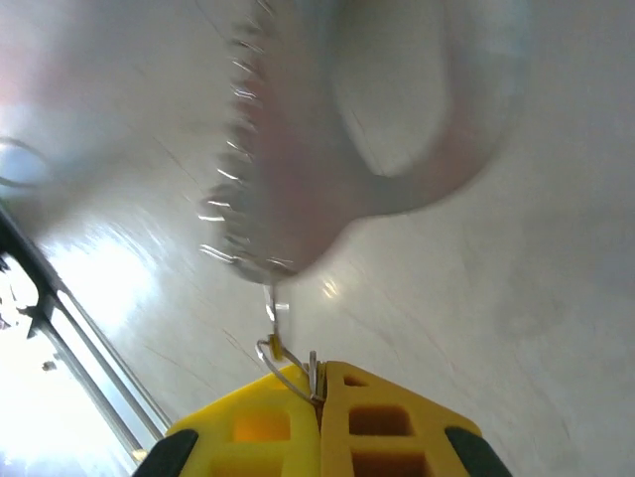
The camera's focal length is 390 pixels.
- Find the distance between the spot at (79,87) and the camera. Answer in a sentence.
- I'd estimate 24.2 cm.
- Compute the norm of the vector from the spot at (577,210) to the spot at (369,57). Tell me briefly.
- Roughly 9.0 cm in a straight line.
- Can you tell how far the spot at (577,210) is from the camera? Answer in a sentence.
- That's 12.3 cm.
